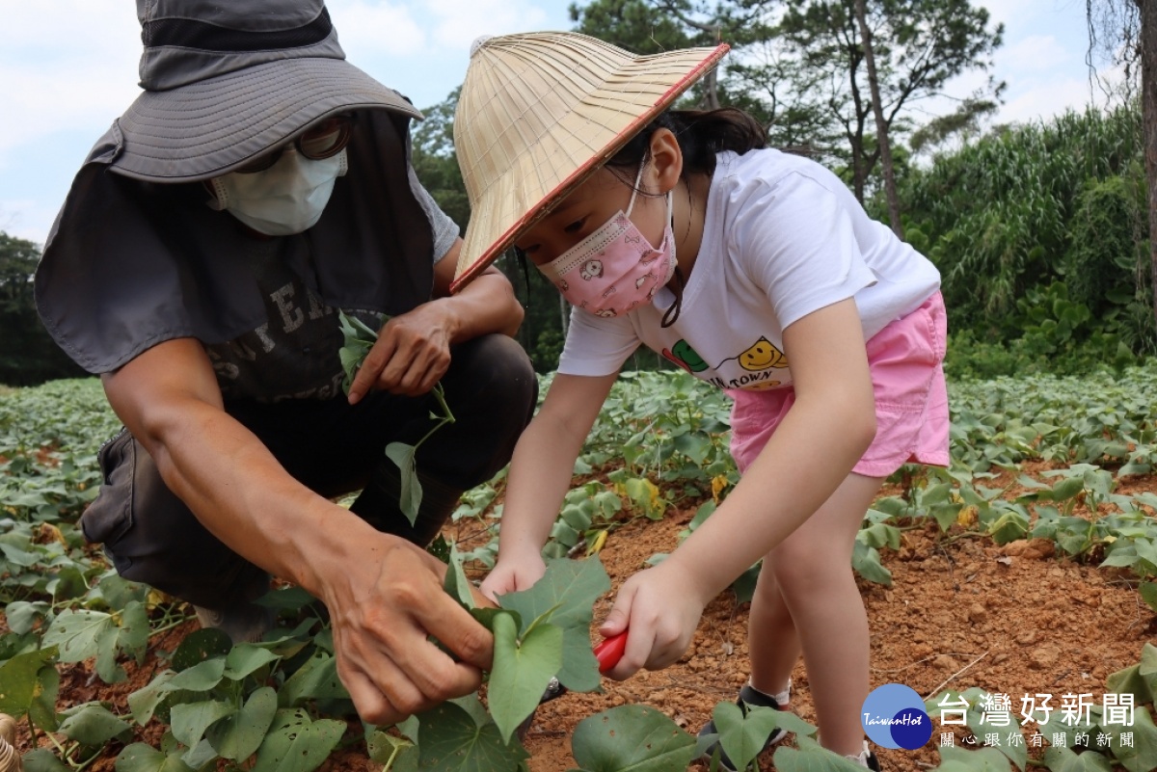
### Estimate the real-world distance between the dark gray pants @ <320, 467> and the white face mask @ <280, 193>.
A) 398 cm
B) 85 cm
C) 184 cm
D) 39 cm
D

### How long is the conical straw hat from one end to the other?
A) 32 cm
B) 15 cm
A

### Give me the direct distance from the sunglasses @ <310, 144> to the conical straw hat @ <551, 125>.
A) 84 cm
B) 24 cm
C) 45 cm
B

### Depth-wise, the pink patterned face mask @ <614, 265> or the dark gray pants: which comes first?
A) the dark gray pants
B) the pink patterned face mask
B

